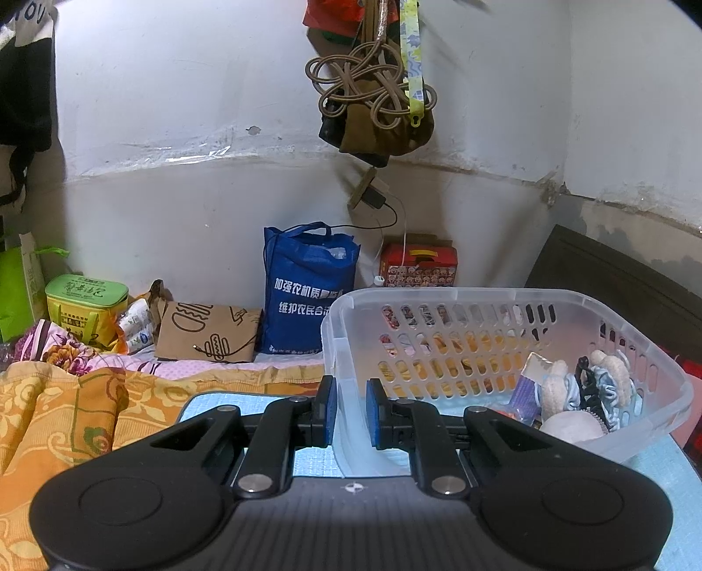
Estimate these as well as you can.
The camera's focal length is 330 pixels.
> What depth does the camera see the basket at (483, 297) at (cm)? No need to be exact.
26 cm
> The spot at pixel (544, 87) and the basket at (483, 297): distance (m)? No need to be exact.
1.17 m
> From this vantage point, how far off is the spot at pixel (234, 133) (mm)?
732 mm
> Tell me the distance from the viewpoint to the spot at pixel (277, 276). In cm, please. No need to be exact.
83 cm
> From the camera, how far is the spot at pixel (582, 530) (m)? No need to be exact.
0.04 m
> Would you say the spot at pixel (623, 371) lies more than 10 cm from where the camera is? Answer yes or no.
Yes
